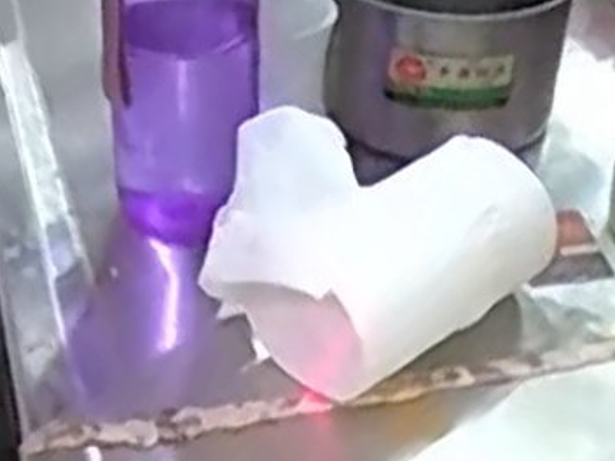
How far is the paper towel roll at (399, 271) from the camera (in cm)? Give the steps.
Opposite edges: (205, 253), (555, 253)
Real size ~ 15.4 cm
Apparent size = 555 - 205 = 350 px
Focal length ~ 1340 px
Depth = focal length * real size / apparent size = 1340 * 15.4 / 350 = 59.0 cm
